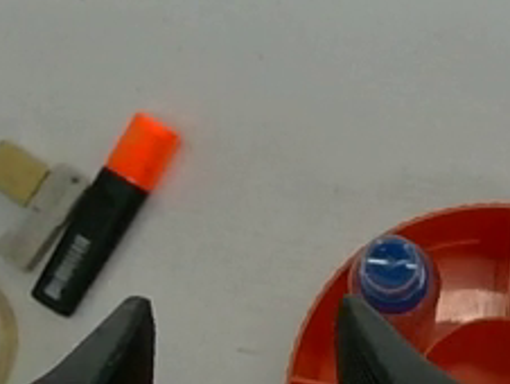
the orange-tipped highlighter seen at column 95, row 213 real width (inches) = 1.1
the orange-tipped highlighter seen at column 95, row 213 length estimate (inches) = 4.1
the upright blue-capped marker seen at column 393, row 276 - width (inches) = 0.9
